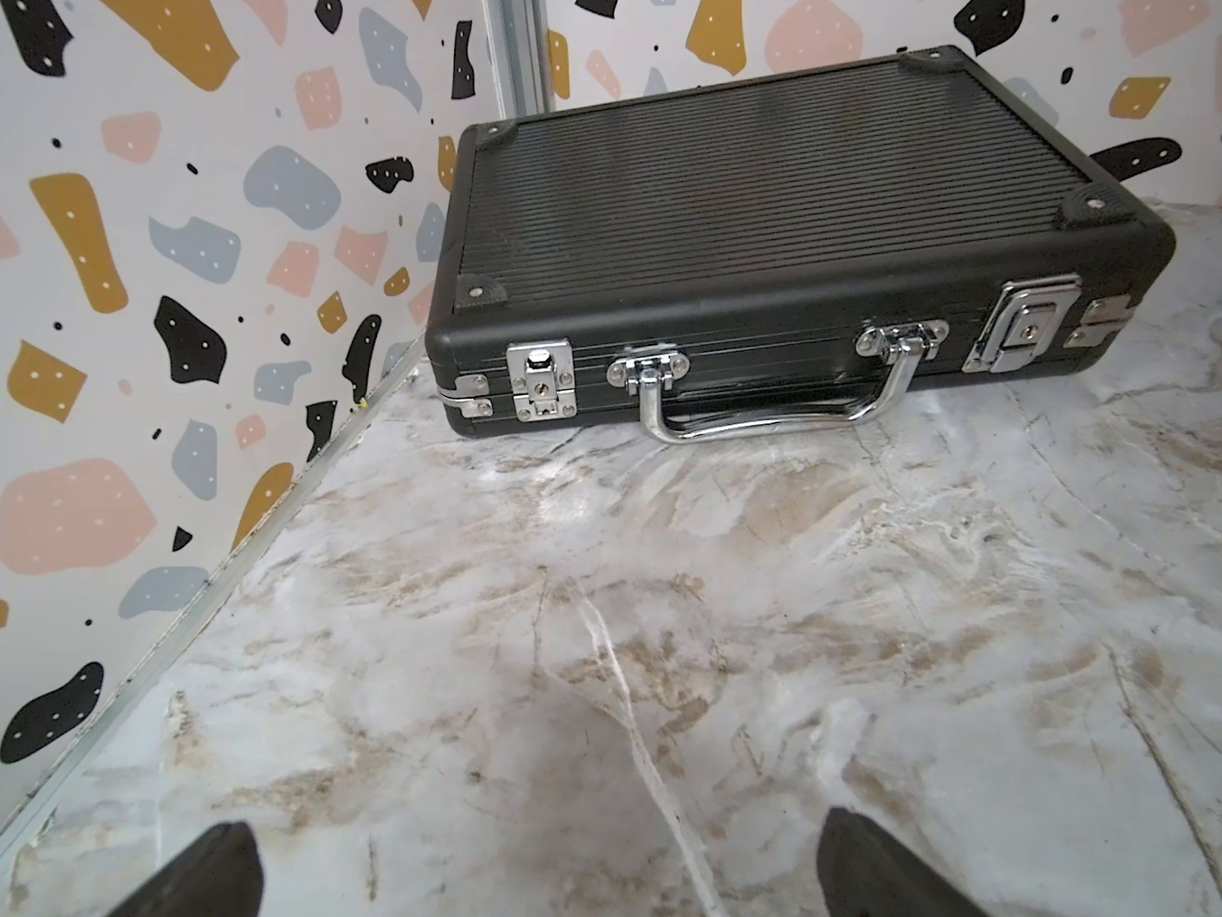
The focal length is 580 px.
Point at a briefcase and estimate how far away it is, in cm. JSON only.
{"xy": [754, 210], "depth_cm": 26.6}
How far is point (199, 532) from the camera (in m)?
0.32
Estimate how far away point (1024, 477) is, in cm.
24.0
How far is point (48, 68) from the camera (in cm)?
21.6
